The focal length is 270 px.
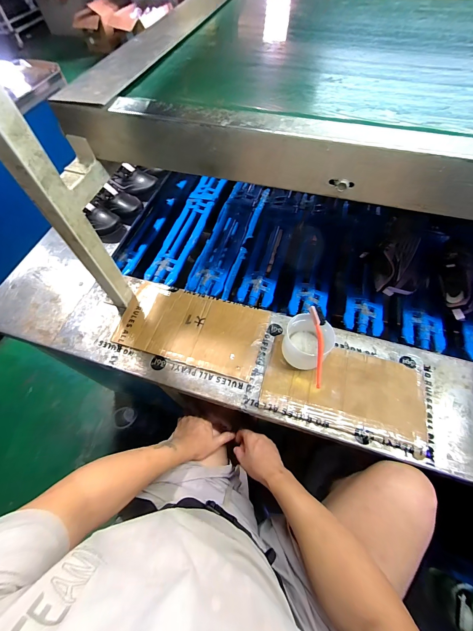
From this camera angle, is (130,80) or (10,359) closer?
(130,80)

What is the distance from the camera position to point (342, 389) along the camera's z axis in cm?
54.3

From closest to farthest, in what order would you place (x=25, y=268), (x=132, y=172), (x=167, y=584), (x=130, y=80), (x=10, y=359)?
(x=167, y=584) → (x=130, y=80) → (x=25, y=268) → (x=132, y=172) → (x=10, y=359)

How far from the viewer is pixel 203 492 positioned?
515 millimetres

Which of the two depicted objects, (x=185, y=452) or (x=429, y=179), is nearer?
(x=429, y=179)

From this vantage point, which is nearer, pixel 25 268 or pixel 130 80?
pixel 130 80

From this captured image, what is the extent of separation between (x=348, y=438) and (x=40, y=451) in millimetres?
1318

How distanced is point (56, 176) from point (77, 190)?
4.0 centimetres

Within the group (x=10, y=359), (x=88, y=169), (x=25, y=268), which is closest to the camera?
(x=88, y=169)

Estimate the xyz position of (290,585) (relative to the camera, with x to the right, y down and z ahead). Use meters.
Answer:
(0.083, 0.417, 0.413)

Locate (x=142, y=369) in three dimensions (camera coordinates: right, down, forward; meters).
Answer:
(-0.204, 0.117, 0.581)

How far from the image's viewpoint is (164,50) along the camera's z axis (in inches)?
18.55

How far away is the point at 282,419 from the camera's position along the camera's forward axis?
0.524 metres

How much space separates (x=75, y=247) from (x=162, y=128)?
10.02 inches

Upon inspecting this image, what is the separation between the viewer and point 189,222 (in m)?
0.863

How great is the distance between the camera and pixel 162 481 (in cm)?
53.2

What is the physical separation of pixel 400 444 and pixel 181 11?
3.209ft

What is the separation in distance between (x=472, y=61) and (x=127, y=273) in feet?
2.714

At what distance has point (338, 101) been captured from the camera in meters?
0.380

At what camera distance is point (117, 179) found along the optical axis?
815 millimetres

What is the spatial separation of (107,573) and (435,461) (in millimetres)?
534

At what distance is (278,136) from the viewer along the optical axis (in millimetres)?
344

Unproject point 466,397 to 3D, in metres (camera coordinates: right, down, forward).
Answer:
(0.464, 0.165, 0.538)
